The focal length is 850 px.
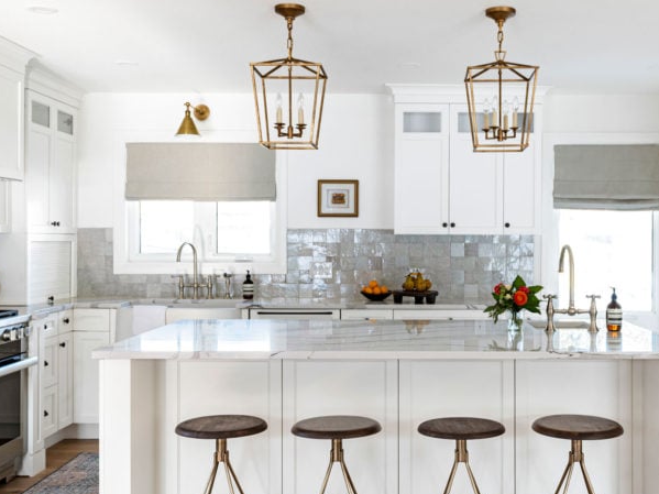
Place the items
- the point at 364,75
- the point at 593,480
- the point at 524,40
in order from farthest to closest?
the point at 364,75 → the point at 524,40 → the point at 593,480

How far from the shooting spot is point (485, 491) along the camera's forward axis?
3670 mm

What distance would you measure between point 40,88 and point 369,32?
8.01ft

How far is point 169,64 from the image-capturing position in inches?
222

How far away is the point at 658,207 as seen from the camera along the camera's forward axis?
6.56m

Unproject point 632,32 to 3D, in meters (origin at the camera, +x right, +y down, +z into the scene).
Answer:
(1.67, -1.18, 4.72)

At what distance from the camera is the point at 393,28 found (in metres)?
4.68

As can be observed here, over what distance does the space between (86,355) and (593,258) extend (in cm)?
395

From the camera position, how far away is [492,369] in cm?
368

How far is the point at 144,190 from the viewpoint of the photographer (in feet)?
22.0

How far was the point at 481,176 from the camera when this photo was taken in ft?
20.6

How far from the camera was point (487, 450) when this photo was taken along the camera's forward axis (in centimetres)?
368

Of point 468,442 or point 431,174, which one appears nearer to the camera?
point 468,442

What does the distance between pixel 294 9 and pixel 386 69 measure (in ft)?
5.11

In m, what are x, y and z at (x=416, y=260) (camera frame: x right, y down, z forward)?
(0.68, 0.11, 6.69)

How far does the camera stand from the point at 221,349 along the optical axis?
331 centimetres

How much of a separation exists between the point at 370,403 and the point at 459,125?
10.3ft

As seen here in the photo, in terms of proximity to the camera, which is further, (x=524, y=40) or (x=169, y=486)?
(x=524, y=40)

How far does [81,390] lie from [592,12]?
414cm

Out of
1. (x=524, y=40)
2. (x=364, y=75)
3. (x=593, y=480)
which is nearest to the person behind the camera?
(x=593, y=480)

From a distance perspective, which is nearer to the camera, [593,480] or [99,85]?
[593,480]

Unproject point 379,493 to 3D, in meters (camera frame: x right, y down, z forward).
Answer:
(0.22, 1.08, 3.69)

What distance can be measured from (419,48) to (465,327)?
1.89 meters
